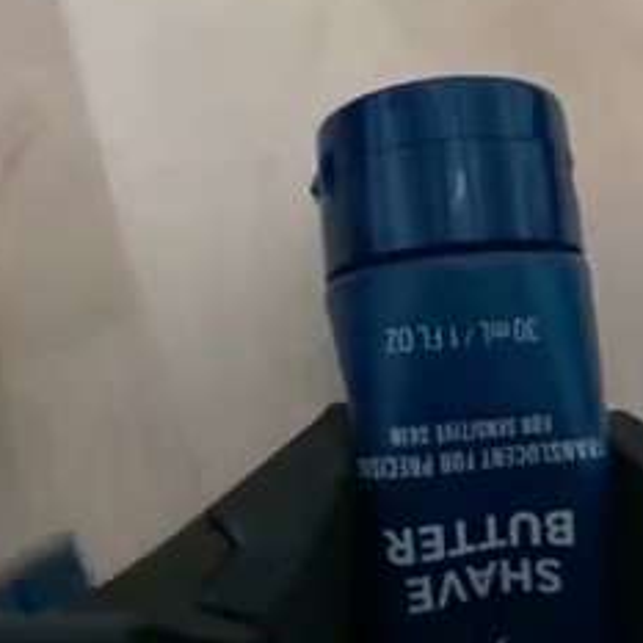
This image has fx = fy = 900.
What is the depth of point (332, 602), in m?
0.078
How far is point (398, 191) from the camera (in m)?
0.089
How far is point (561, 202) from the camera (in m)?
0.093
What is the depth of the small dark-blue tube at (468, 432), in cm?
9.0
